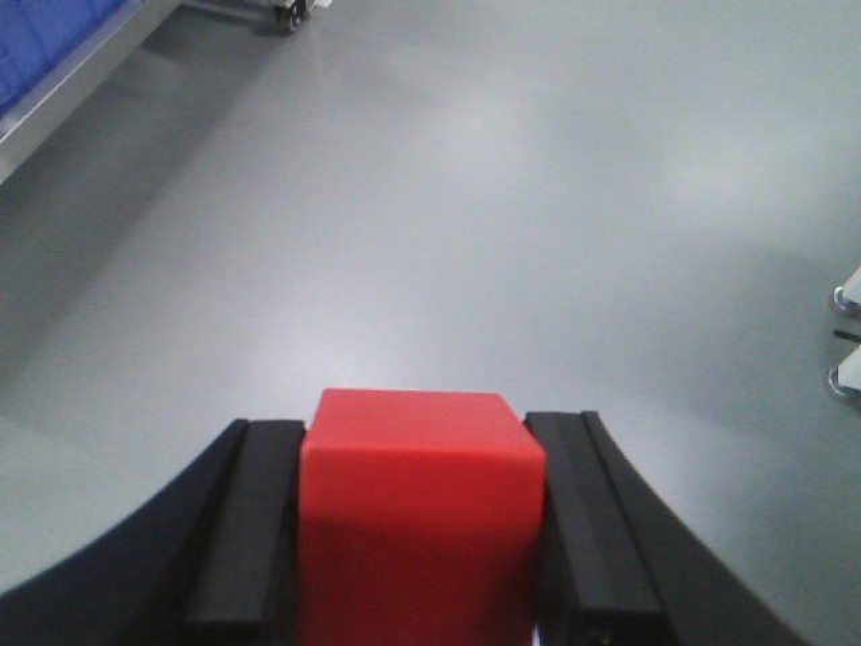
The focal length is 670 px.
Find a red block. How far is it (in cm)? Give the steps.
Position in the image: (423, 483)
Edge pixels: (300, 518), (541, 518)
Apparent size = 541 - 300 = 241 px
True size ≈ 3.4 cm
Depth = focal length * true size / apparent size = 670 * 3.4 / 241 = 9.5 cm
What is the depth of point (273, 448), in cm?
10.3
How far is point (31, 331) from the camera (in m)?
1.26
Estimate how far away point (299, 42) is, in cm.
179.7
